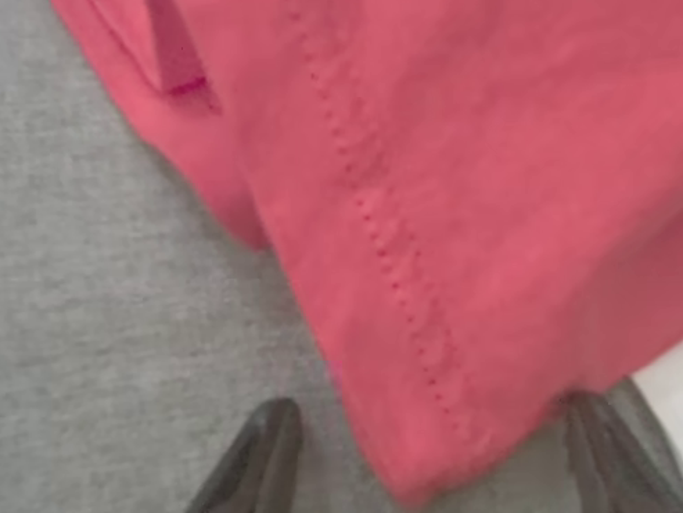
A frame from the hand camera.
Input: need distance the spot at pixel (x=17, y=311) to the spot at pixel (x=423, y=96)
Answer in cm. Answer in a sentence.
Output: A straight line from the spot at pixel (x=17, y=311) to the spot at pixel (x=423, y=96) would be 6.9cm long.
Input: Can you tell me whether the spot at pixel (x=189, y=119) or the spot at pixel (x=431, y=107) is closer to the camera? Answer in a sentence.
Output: Of the spot at pixel (x=189, y=119) and the spot at pixel (x=431, y=107), nearest the camera position is the spot at pixel (x=431, y=107).
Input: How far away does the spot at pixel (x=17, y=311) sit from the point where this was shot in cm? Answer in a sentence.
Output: The distance from the camera to the spot at pixel (x=17, y=311) is 11.0cm.
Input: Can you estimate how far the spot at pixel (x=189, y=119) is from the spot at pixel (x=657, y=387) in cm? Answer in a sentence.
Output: The straight-line distance between the spot at pixel (x=657, y=387) and the spot at pixel (x=189, y=119) is 9.0cm.
